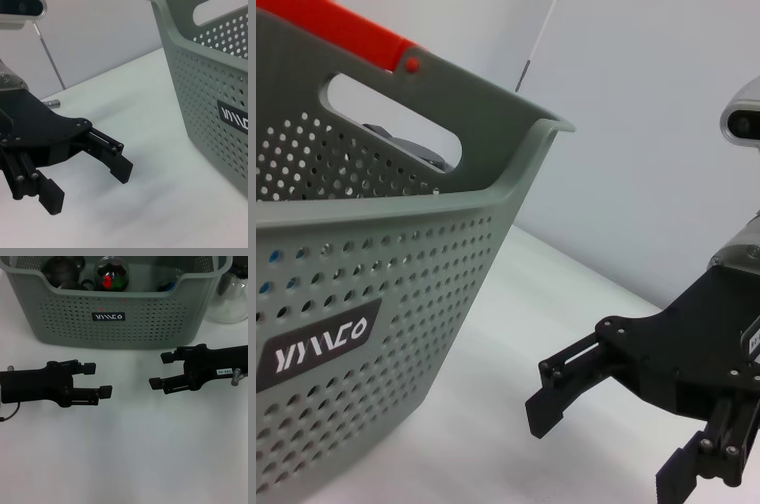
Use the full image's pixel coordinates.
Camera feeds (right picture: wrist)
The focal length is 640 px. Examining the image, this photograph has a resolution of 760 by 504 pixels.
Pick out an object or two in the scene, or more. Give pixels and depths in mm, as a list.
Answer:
- plain pale grey wall (657, 125): 828 mm

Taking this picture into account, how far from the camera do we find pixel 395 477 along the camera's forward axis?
32.9 centimetres

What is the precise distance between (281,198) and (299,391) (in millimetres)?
257

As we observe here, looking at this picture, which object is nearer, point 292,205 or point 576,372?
point 292,205

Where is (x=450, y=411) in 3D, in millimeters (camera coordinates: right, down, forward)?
(-36, 101, 406)

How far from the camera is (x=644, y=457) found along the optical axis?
0.460 m

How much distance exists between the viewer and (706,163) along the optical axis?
0.818 meters

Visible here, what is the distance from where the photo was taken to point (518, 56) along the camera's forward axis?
84.0 centimetres

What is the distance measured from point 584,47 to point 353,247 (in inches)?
27.67

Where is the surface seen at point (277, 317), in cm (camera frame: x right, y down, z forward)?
(-7.0, 2.0, 19.3)

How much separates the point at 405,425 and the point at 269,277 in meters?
0.214

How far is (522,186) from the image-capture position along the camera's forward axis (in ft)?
1.038

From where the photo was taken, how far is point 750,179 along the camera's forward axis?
805mm

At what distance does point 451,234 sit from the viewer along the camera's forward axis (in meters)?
0.273

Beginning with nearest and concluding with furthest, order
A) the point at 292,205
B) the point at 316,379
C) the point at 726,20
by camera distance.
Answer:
the point at 292,205
the point at 316,379
the point at 726,20

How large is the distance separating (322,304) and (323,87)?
10.26 inches

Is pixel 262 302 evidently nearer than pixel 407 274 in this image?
Yes

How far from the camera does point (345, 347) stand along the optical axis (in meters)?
0.238
